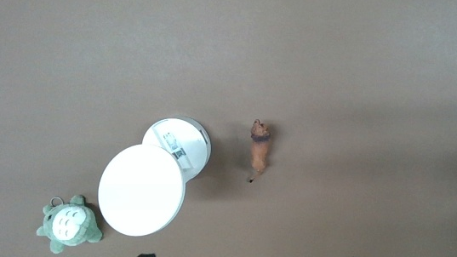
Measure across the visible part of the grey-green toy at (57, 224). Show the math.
Actual span ~ 11.8 cm
Edges: (37, 231), (94, 214)
Apparent span = sqrt((94 - 37)**2 + (231 - 214)**2) = 59 px
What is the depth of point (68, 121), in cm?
61.4
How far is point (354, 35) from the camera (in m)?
0.58
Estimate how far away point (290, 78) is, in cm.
59.6
